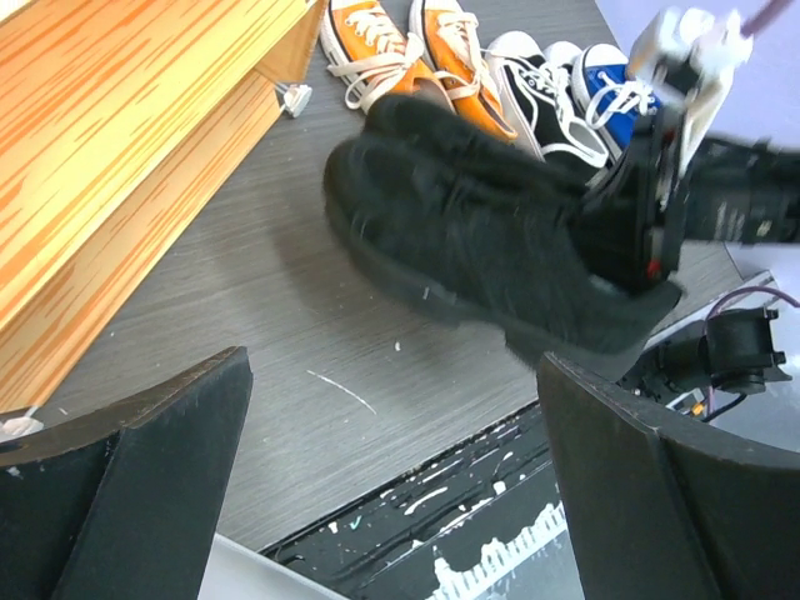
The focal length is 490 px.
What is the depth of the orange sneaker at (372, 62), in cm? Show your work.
Actual size ≈ 9.5 cm
Edges: (343, 77), (420, 40)
Size in pixels = √((420 - 343)² + (77 - 40)²) = 85 px
Depth = focal length × actual size / size in pixels = 490 × 9.5 / 85 = 54.8 cm
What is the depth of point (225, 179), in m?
0.47
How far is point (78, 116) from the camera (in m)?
0.30
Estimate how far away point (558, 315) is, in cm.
33.6
